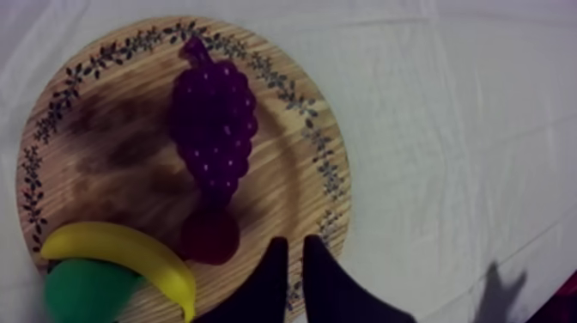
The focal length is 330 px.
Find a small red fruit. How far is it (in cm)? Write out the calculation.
Pixel: (208, 237)
Edge pixels: (180, 233), (240, 240)
Apparent size = √((240 - 180)² + (240 - 233)²) = 60 px
Real size ≈ 5.5 cm
Depth = focal length × real size / apparent size = 330 × 5.5 / 60 = 30.2 cm
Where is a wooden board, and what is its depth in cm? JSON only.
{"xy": [283, 185], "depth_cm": 30.4}
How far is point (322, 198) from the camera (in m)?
0.309
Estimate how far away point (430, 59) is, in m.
0.352
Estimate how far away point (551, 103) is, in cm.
42.3
